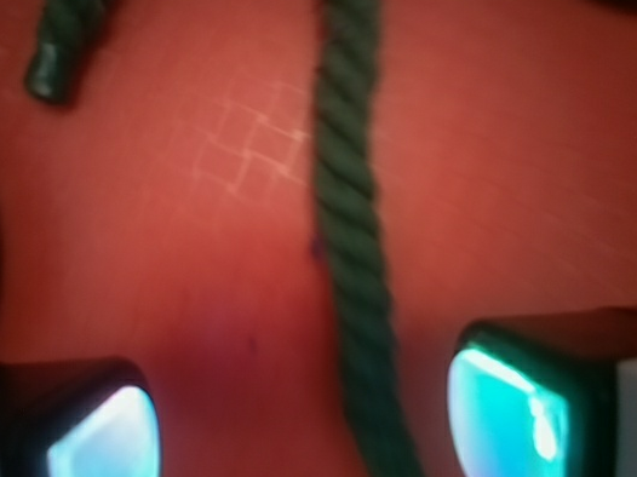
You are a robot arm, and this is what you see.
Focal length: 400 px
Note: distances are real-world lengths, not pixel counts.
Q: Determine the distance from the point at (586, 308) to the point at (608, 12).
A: 8 cm
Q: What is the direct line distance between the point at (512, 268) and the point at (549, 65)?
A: 5 cm
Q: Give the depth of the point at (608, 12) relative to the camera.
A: 10 cm
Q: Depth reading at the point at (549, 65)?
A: 10 cm
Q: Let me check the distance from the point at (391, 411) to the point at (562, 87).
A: 9 cm
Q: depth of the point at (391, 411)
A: 9 cm
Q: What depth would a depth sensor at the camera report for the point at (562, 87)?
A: 10 cm
